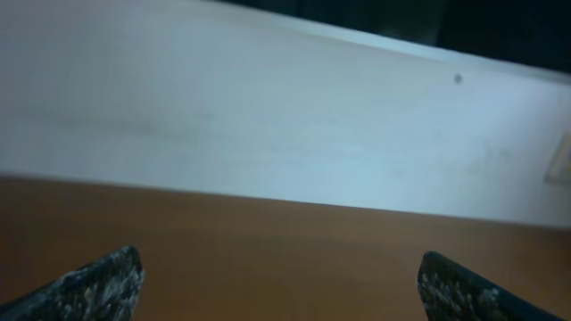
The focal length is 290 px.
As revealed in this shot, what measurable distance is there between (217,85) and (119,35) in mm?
188

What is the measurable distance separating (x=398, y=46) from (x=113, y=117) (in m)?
0.59

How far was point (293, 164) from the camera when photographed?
25.32 inches

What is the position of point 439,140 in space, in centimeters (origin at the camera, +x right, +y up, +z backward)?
(35.9, 4.8, -67.5)

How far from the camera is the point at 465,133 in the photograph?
67.8cm

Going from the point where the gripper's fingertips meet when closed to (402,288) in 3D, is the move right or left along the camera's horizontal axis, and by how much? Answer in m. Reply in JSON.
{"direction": "right", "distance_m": 0.184}

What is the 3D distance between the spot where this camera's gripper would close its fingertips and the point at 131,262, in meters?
0.05

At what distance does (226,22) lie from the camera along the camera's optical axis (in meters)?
0.53

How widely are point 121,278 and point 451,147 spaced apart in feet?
2.47

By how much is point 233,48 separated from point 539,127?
0.75 meters

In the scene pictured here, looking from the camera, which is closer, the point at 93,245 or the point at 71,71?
the point at 93,245

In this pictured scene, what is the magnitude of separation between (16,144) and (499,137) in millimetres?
1047

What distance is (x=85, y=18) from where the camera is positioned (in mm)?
501

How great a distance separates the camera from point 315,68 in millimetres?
582

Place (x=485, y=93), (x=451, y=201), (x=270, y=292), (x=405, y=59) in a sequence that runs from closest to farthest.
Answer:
(x=270, y=292)
(x=405, y=59)
(x=485, y=93)
(x=451, y=201)

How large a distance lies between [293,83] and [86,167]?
45.2cm

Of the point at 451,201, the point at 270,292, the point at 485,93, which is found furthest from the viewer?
the point at 451,201

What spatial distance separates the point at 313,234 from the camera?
0.55 metres

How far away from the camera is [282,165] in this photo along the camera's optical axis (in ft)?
2.10

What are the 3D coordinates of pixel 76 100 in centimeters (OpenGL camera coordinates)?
(-39.5, 11.5, -54.0)

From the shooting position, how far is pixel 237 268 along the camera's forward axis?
422 mm

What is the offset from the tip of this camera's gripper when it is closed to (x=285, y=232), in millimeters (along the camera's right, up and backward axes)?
(1, -99, -446)

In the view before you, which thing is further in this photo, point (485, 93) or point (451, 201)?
point (451, 201)

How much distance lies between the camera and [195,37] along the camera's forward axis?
53.4cm

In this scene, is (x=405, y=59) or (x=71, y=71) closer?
(x=71, y=71)

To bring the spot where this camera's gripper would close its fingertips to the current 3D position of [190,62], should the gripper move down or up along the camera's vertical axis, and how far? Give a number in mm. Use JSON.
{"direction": "up", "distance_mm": 220}

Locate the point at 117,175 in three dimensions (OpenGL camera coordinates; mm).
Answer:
(-349, -29, -596)
